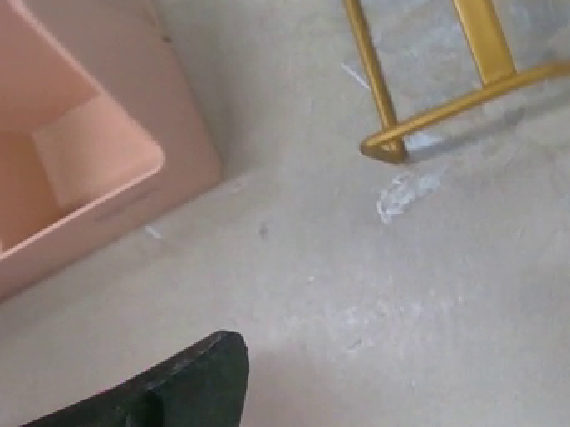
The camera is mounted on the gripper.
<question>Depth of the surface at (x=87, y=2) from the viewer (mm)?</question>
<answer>approximately 295 mm</answer>
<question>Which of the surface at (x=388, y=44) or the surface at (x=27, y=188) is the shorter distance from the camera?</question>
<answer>the surface at (x=388, y=44)</answer>
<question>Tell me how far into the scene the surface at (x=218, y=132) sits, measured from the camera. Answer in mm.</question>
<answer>approximately 329 mm</answer>
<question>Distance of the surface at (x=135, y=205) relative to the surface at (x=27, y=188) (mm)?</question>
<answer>approximately 60 mm</answer>
